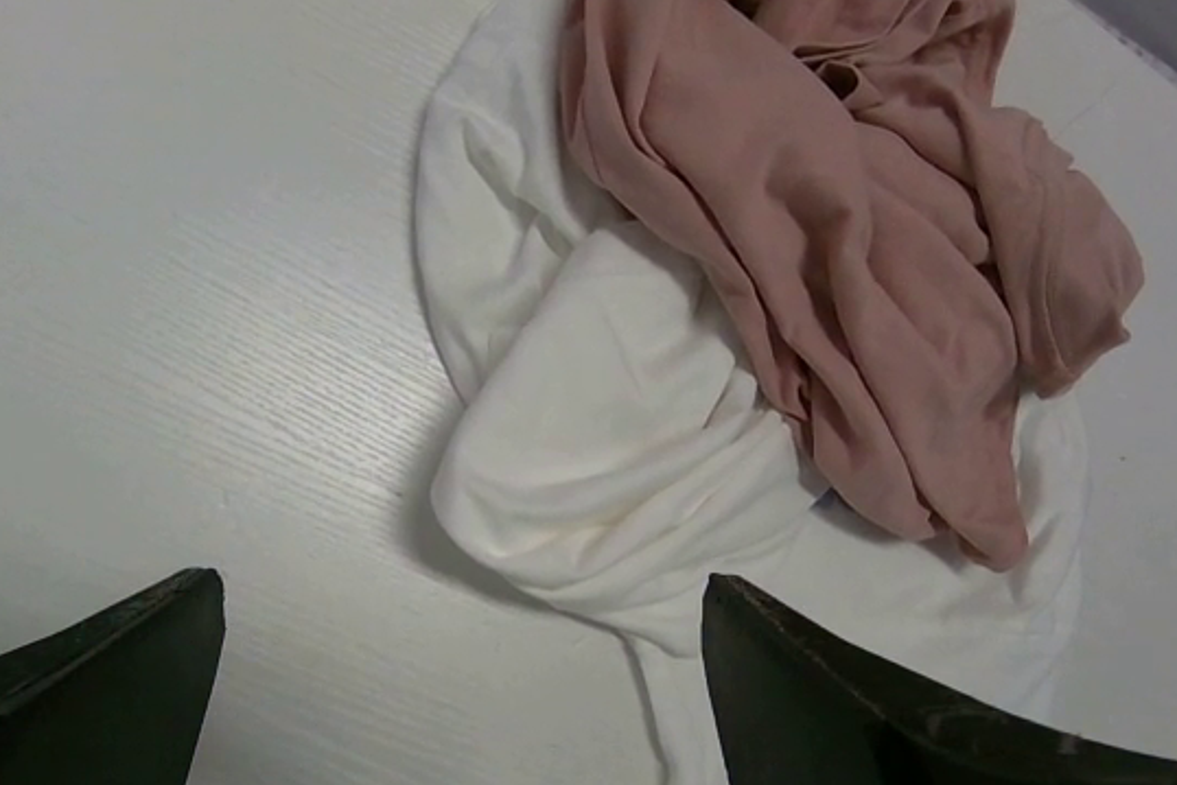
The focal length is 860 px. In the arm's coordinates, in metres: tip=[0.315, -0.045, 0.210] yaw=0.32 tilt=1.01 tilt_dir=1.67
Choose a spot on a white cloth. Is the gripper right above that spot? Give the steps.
White cloth: pixel (620, 466)
Where the gripper would land: (315, 578)
Gap right in the picture ≈ 0.107 m
Gap up in the picture ≈ 0.043 m
Picture right, in the arm's axes = (cos(yaw), sin(yaw)) = (cos(0.32), sin(0.32)) = (0.949, 0.315)
Picture up, in the arm's axes = (-sin(yaw), cos(yaw)) = (-0.315, 0.949)
Move = gap right * picture right + gap up * picture up = 0.107 * (0.949, 0.315) + 0.043 * (-0.315, 0.949) = (0.088, 0.075) m
Goal = tip + move = (0.315, -0.045) + (0.088, 0.075) = (0.403, 0.030) m
Distance to move = sqrt(0.088^2 + 0.075^2) = 0.116 m
Lined up (within 0.02 m)? 0.116 >= 0.02, so no
